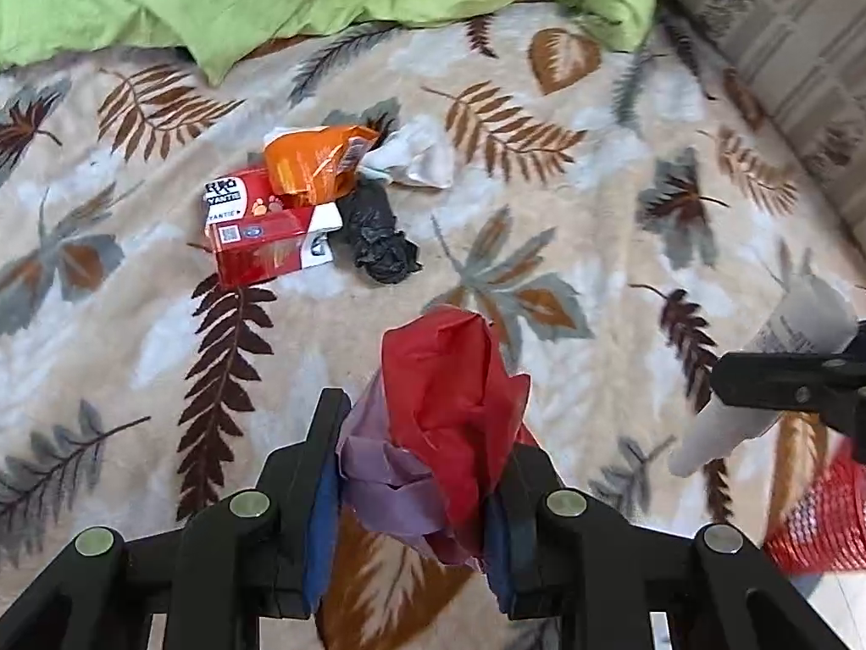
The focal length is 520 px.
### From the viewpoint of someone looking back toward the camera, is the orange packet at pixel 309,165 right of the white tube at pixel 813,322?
yes

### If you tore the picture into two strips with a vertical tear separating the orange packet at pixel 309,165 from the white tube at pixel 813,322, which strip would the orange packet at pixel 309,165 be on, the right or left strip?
left

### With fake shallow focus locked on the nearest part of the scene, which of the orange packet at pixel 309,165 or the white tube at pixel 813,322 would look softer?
the orange packet

